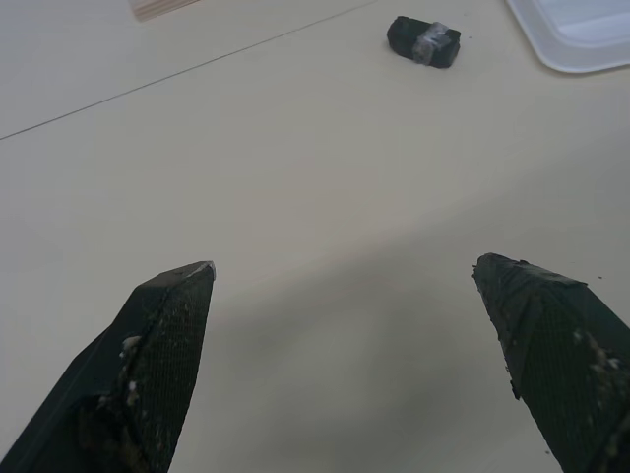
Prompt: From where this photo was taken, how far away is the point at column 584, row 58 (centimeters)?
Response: 19.7 cm

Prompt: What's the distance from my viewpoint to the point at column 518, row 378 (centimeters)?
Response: 8.3 cm

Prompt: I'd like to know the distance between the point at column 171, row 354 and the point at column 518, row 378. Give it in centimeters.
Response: 7.2 cm

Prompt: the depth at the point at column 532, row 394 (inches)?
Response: 3.1 in

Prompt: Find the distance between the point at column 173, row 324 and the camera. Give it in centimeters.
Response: 7.4 cm

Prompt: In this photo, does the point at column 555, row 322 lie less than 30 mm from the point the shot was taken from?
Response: No

